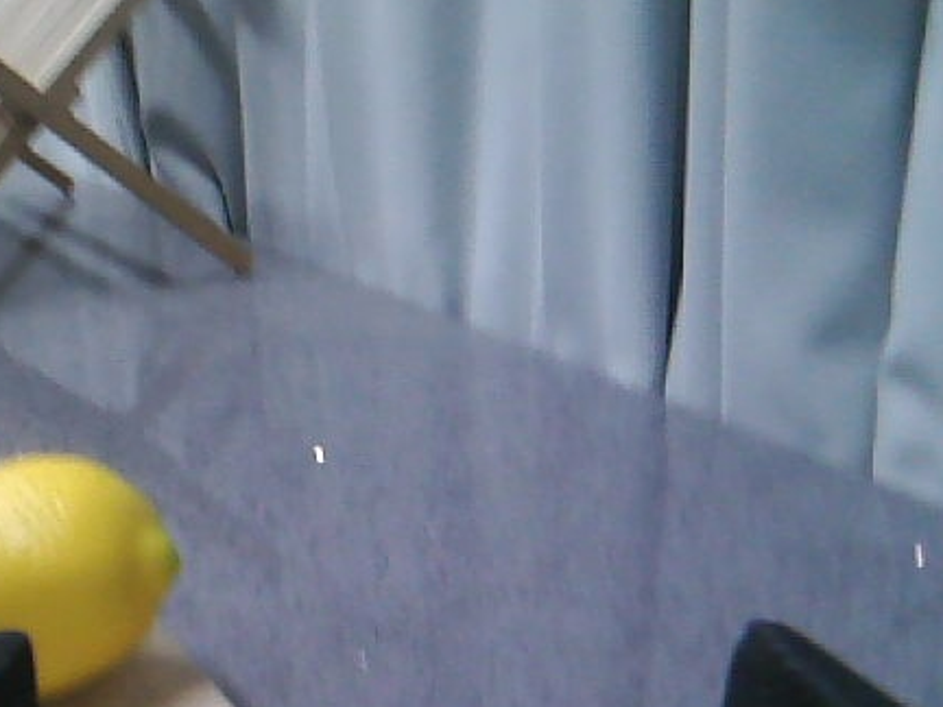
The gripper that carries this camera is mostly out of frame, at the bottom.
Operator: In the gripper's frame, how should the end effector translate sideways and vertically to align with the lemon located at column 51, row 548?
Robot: Left: 9.0 centimetres, down: 6.3 centimetres.
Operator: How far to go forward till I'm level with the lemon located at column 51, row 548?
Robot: 15.5 centimetres.
